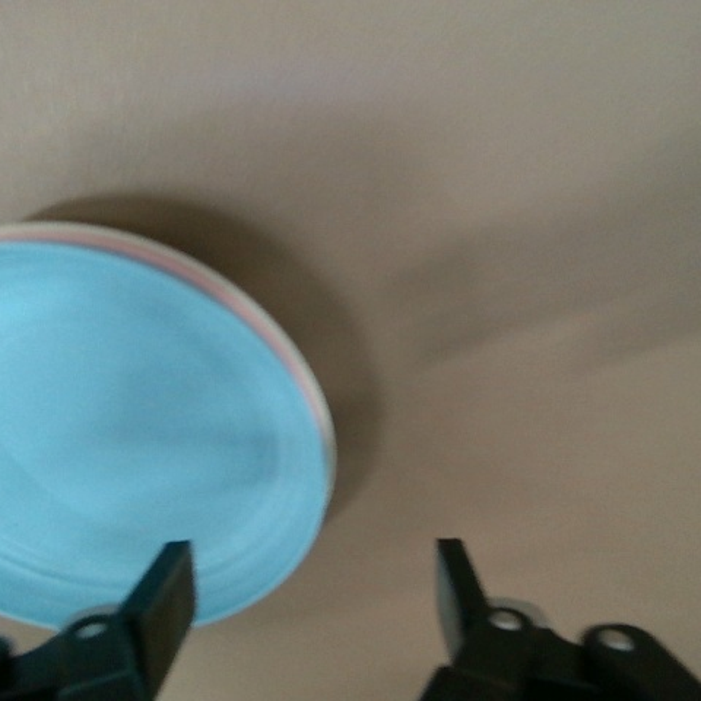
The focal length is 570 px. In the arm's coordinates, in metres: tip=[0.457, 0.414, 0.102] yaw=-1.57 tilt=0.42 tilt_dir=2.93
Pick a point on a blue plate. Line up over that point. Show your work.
Blue plate: pixel (85, 415)
Spot straight below the gripper: (349, 365)
Gap right in the picture ≈ -0.111 m
Gap up in the picture ≈ -0.010 m
Picture right, in the arm's axes = (cos(yaw), sin(yaw)) = (cos(-1.57), sin(-1.57)) = (0.001, -1.000)
Picture up, in the arm's axes = (-sin(yaw), cos(yaw)) = (1.000, 0.001)
Move = gap right * picture right + gap up * picture up = -0.111 * (0.001, -1.000) + (-0.010) * (1.000, 0.001) = (-0.010, 0.111) m
New position = tip + move = (0.457, 0.414) + (-0.010, 0.111) = (0.447, 0.525) m
Distance to move = sqrt((-0.010)^2 + 0.111^2) = 0.111 m
Lined up before moving (within 0.02 m)? 0.111 >= 0.02, so no
